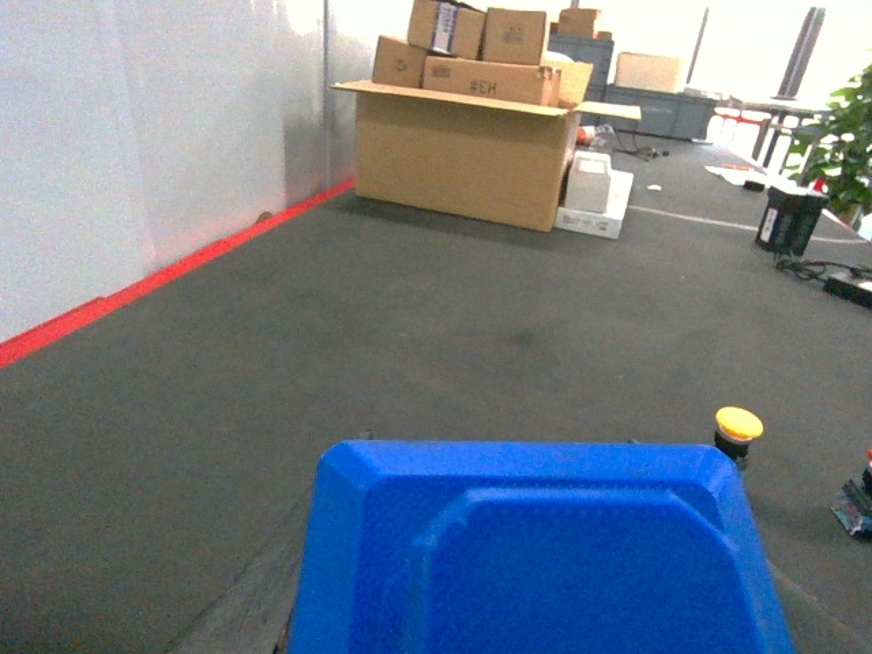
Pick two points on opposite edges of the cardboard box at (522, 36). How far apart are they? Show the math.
Real size ≈ 12.0 cm
Opposite edges: (485, 33), (545, 39)
Size in pixels = √((545 - 485)² + (39 - 33)²) = 60 px
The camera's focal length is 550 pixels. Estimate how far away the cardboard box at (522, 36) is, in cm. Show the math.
Depth = focal length · real size / size in pixels = 550 · 12.0 / 60 = 110.0 cm
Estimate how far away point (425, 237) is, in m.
1.088
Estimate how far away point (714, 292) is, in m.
0.984
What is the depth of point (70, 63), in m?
0.656
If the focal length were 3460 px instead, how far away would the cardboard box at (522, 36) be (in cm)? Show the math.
Depth = focal length · real size / size in pixels = 3460 · 12.0 / 60 = 692.0 cm
